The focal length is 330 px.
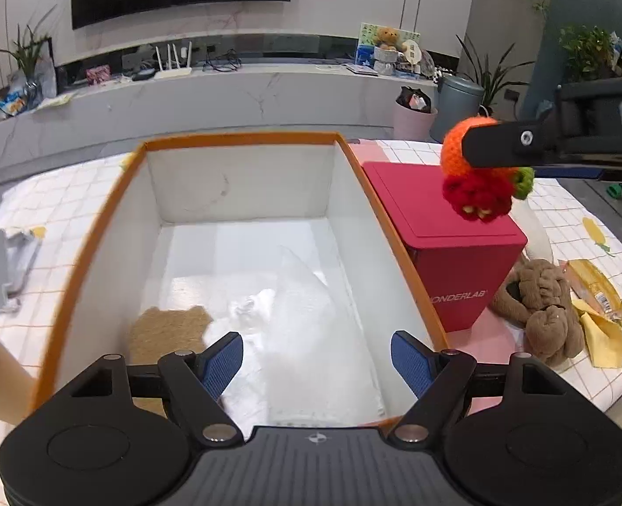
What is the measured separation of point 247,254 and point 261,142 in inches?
4.57

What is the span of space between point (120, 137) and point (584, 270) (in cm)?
185.0

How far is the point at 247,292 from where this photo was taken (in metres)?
0.30

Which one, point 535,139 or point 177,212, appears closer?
point 535,139

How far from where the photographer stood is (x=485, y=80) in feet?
5.48

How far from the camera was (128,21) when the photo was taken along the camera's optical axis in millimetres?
1191

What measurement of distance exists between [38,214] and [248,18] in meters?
1.55

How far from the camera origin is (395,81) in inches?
60.41

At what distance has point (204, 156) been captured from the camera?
0.31 metres

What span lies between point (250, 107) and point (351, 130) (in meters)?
0.53

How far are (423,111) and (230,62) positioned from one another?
102.1 cm

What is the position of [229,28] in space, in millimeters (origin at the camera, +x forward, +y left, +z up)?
(1387, 434, 1182)

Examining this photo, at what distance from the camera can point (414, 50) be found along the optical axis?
5.158 feet

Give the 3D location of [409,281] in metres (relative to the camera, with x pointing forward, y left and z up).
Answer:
(0.181, -0.056, -0.016)

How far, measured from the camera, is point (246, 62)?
59.93 inches

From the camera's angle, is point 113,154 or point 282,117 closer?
point 113,154

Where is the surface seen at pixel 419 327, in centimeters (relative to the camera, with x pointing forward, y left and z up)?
(16.9, -5.9, -4.0)

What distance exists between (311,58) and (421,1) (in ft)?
2.52

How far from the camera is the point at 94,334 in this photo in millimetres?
173

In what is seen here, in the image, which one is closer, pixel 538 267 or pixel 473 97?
pixel 538 267

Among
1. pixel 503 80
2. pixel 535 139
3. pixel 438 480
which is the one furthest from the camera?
pixel 503 80

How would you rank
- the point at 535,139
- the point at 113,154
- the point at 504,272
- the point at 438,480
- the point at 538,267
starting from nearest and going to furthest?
1. the point at 438,480
2. the point at 535,139
3. the point at 504,272
4. the point at 538,267
5. the point at 113,154

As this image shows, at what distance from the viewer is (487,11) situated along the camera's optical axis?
1.46m
